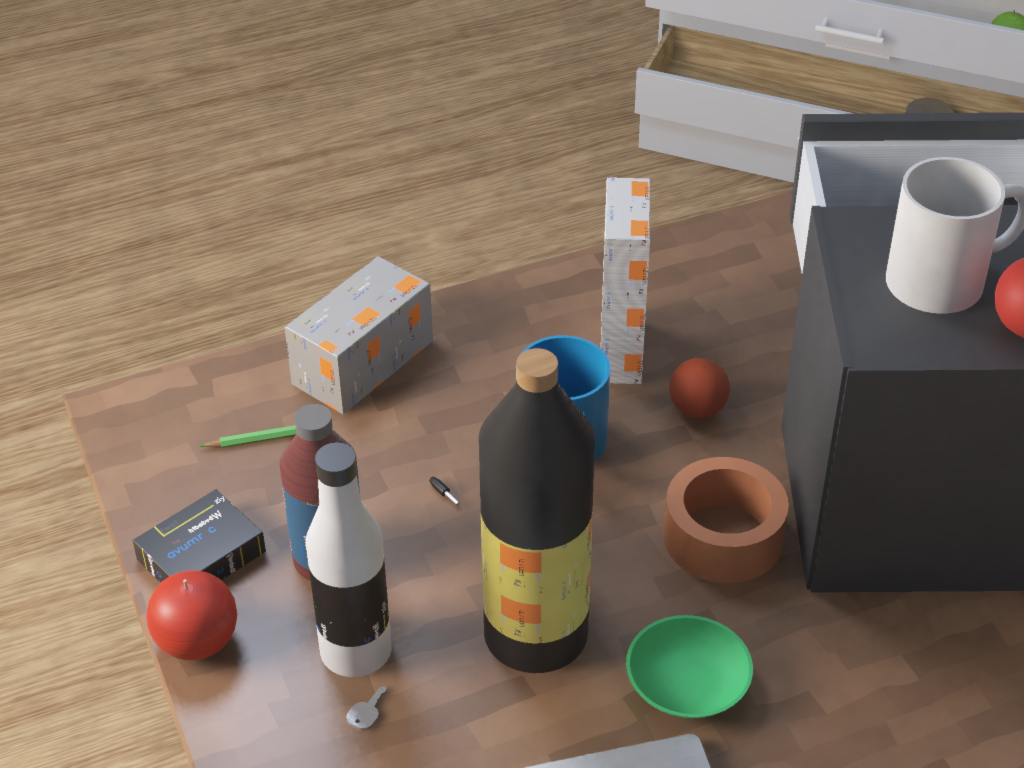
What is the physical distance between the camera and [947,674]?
4.887ft

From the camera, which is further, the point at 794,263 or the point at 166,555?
the point at 794,263

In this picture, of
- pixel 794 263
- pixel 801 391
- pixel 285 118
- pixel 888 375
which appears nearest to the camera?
pixel 888 375

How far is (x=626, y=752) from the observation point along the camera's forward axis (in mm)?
1422

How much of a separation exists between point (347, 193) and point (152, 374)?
5.123 feet

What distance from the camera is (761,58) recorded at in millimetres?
3317

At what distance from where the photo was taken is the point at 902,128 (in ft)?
5.328

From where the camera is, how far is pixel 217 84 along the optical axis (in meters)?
3.530

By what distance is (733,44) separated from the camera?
3.320 m

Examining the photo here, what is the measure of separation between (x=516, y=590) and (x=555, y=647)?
7.9 cm

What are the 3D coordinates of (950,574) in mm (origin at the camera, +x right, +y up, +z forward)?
(373, -162, 1537)

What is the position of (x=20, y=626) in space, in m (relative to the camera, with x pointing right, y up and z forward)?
(-0.698, -0.344, 2.566)

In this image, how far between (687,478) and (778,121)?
1.695 m

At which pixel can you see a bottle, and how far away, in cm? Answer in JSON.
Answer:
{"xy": [536, 520], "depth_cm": 136.2}

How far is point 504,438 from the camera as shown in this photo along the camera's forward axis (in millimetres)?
1333

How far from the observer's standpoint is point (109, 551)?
2666 mm

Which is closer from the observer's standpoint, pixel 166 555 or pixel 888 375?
pixel 888 375

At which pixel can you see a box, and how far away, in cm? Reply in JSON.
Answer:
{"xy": [625, 277], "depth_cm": 164.7}

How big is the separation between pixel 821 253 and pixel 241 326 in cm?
170.3
